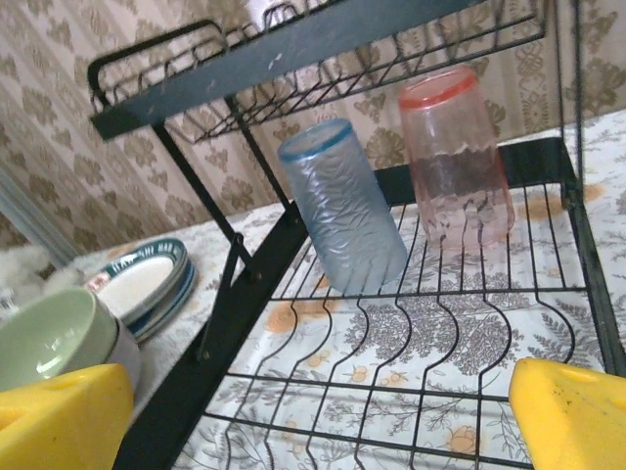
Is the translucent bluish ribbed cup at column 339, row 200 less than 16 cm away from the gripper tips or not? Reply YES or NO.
NO
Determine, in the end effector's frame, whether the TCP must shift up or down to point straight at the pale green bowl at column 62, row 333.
Move down.
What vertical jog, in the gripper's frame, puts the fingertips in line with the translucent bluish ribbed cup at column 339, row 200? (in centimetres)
Go 3.6 cm down.
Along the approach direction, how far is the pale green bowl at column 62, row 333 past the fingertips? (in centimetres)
Roughly 26.0 cm.
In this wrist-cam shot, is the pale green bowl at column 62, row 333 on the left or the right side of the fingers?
Left, no doubt.
